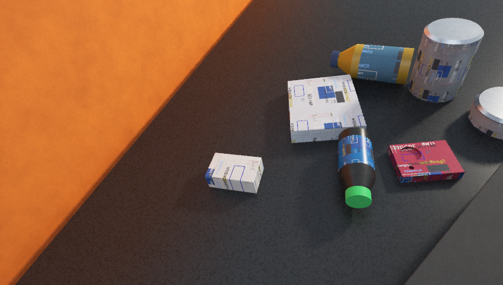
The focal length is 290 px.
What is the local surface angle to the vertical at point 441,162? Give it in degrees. 90
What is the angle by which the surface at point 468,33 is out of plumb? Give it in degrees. 90
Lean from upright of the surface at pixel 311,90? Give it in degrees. 90
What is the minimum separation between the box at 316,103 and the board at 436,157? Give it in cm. 4.0
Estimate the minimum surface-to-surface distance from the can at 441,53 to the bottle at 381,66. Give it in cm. 0.5
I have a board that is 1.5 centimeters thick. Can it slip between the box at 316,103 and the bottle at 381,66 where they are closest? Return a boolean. False
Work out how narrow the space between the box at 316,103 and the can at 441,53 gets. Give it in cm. 9.3
